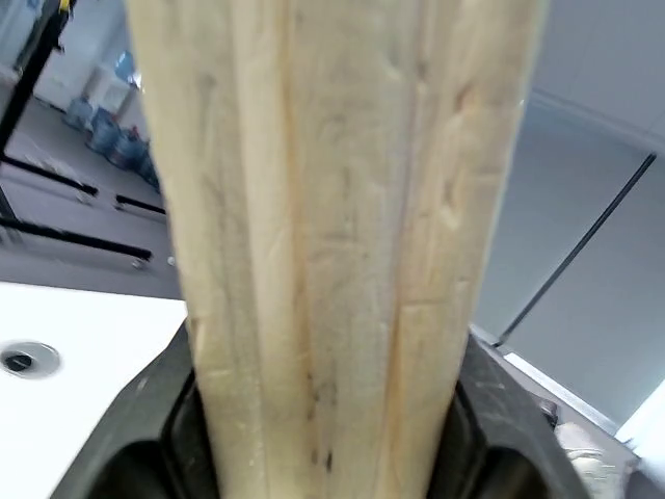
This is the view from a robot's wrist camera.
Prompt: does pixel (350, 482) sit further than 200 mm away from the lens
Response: no

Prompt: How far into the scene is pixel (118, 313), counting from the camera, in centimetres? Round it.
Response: 47 cm

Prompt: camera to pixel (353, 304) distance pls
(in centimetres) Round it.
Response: 5 cm

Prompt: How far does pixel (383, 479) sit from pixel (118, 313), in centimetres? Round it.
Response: 53 cm

